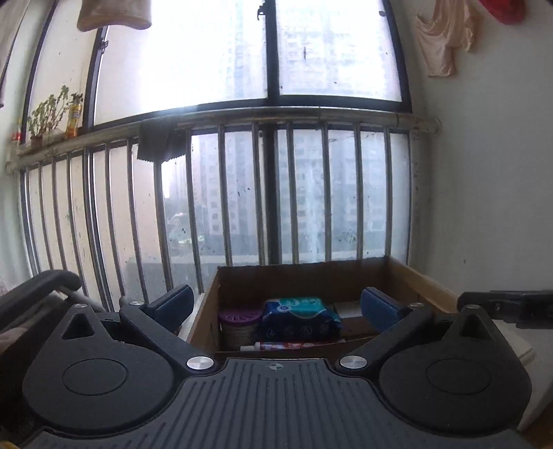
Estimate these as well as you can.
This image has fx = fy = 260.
Could you tell me how far apart the spot at (x=260, y=103) and the spot at (x=206, y=34) really are, in cm? Digits only. Answer: 45.3
Is the spot at (x=260, y=103) at less than 41 cm from the camera? Write 1 for yes and 0 for no. Answer: 0
Need depth of the spot at (x=287, y=178) from the camera. I need it in cm. Digits only. Answer: 96.9
Find out if the spot at (x=184, y=193) is farther than 200 cm from the camera
Write 1 for yes and 0 for no. Answer: 0
Depth of the spot at (x=206, y=34) from the viewer, in cm? Digits only. Answer: 89.0
What's the depth to the spot at (x=217, y=146), in cm? Digits only. Answer: 93.1
How far into the scene is the spot at (x=220, y=294), counting from the camera, in cm? Digits only. Answer: 43.6
